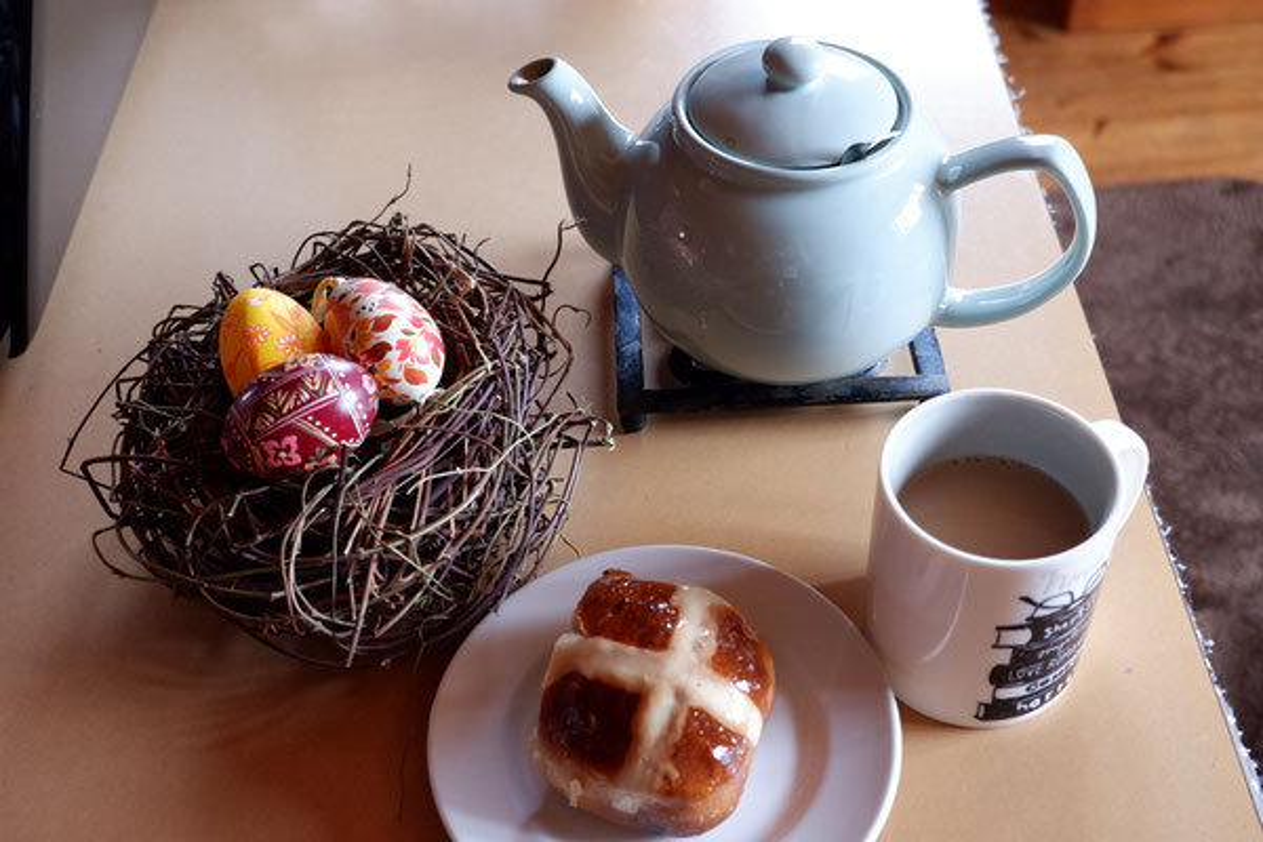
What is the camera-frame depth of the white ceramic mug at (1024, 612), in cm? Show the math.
Edges: (1005, 389), (1005, 725)
True size across the view ≈ 14.5 cm
Apparent size = 725 - 389 = 336 px
Focal length ≈ 1180 px
Distance from the camera = focal length · true size / apparent size = 1180 · 14.5 / 336 = 50.9 cm
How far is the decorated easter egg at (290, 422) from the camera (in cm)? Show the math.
Edges: (226, 414), (377, 414)
True size across the view ≈ 6.5 cm
Apparent size = 377 - 226 = 151 px
Distance from the camera = focal length · true size / apparent size = 1180 · 6.5 / 151 = 50.8 cm
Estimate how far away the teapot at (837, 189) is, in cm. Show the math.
Edges: (578, 229), (1092, 185)
True size across the view ≈ 25.0 cm
Apparent size = √((1092 - 578)² + (229 - 185)²) = 516 px
Distance from the camera = focal length · true size / apparent size = 1180 · 25.0 / 516 = 57.2 cm
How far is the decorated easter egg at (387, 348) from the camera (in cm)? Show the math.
Edges: (321, 281), (438, 389)
True size across the view ≈ 7.5 cm
Apparent size = √((438 - 321)² + (389 - 281)²) = 159 px
Distance from the camera = focal length · true size / apparent size = 1180 · 7.5 / 159 = 55.7 cm
